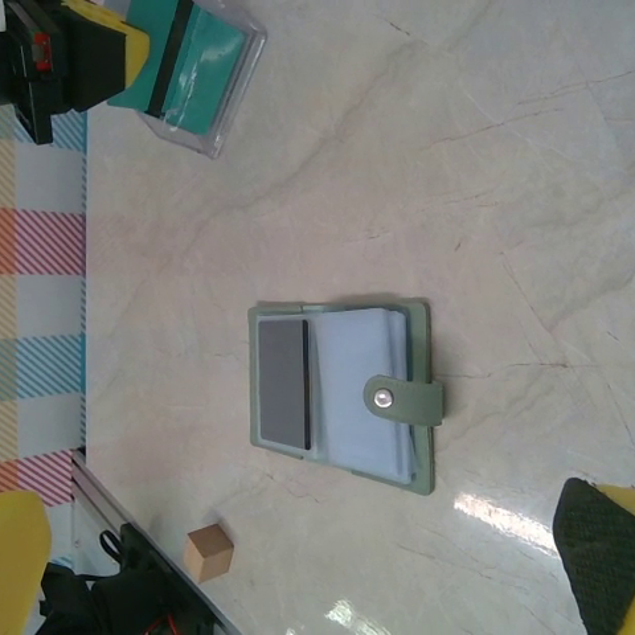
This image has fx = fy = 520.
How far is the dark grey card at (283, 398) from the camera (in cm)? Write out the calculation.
True size ≈ 8.6 cm
Opposite edges: (282, 321), (285, 445)
Size in the image = √((285 − 282)² + (445 − 321)²) = 124 px
Depth = focal length × true size / size in the image = 520 × 8.6 / 124 = 36.1 cm
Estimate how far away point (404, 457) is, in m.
0.283
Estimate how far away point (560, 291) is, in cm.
22.3
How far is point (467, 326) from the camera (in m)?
0.259
